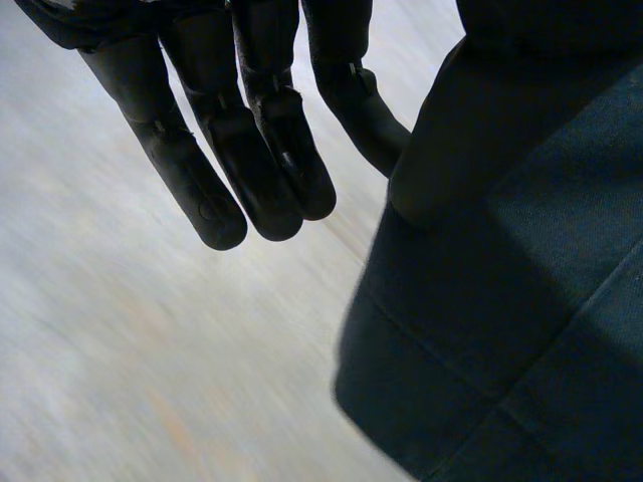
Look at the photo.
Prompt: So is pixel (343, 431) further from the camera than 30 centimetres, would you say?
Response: Yes.

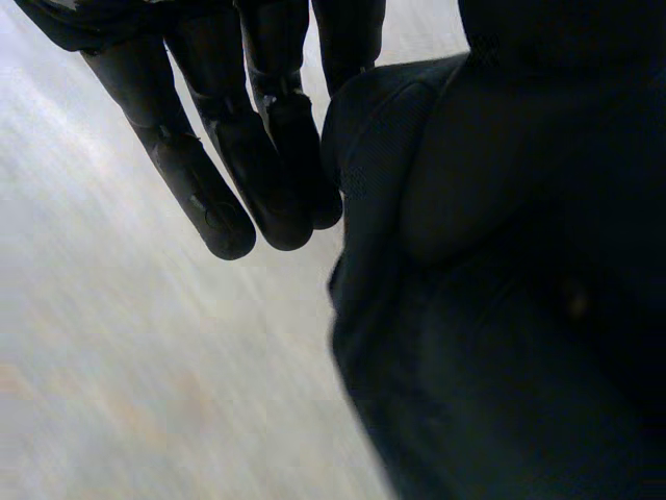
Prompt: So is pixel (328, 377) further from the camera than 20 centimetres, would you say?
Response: Yes.

